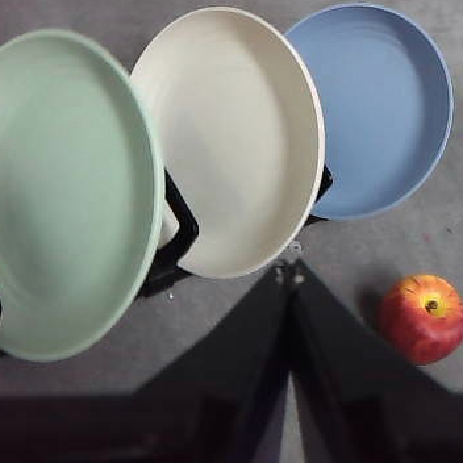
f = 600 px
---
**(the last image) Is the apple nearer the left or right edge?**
Right

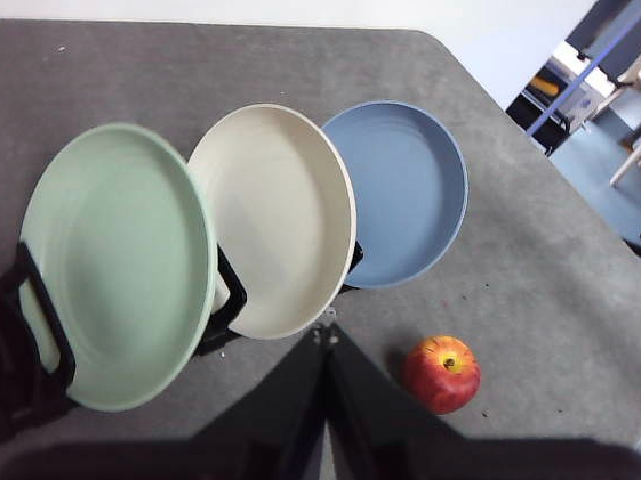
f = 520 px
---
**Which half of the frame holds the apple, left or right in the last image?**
Right

